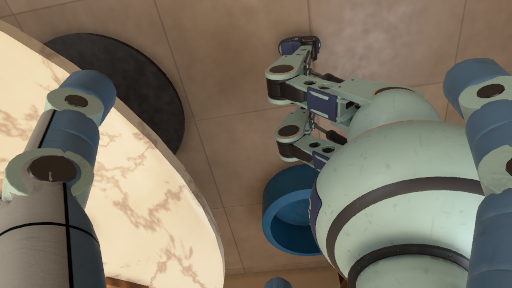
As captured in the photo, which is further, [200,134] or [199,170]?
[199,170]

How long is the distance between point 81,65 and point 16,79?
33.96 inches

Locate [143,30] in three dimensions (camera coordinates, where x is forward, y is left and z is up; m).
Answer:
(1.134, 0.433, 0.437)

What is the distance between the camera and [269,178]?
4.941 feet

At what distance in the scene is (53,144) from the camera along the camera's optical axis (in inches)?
3.01

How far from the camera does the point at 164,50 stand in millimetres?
1173

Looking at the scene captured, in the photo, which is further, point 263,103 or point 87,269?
point 263,103

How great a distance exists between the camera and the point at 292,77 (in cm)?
79.0

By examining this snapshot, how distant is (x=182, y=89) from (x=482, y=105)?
1254 millimetres

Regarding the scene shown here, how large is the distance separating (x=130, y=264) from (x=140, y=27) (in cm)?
87.2

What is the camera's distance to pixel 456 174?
14.35 inches

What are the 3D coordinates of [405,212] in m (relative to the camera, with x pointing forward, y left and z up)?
(0.376, -0.191, -0.088)

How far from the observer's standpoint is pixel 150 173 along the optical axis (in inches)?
20.25

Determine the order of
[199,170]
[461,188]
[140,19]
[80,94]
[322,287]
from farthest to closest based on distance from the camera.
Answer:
[322,287]
[199,170]
[140,19]
[461,188]
[80,94]

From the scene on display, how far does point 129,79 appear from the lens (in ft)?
3.96

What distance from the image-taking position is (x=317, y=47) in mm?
1095

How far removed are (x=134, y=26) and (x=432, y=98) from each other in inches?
48.99

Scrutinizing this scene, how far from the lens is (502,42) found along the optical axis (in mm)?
1118

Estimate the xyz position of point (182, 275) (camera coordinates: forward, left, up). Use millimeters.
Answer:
(672, 168, -300)

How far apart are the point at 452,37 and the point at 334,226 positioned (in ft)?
3.47

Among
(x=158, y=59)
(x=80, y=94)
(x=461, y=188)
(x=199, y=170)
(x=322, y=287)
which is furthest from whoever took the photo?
(x=322, y=287)

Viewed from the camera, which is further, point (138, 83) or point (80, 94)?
point (138, 83)

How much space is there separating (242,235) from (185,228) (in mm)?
1217
